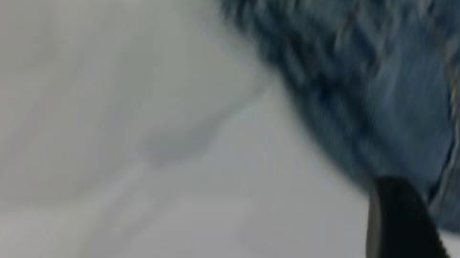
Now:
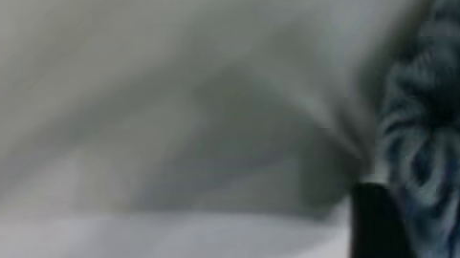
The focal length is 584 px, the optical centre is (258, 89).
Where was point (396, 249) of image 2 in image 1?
on the gripper
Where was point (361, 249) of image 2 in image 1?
on the gripper
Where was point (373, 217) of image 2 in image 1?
on the gripper
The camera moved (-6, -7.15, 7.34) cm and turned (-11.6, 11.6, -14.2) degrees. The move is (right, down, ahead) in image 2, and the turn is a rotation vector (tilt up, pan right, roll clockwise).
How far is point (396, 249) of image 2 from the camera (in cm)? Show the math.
Same point in image 1: it moves with the camera, so can't triangulate
Depth by eye ≈ 9.6 cm
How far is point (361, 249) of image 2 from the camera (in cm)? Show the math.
Same point in image 1: it moves with the camera, so can't triangulate
Depth by eye ≈ 9.5 cm
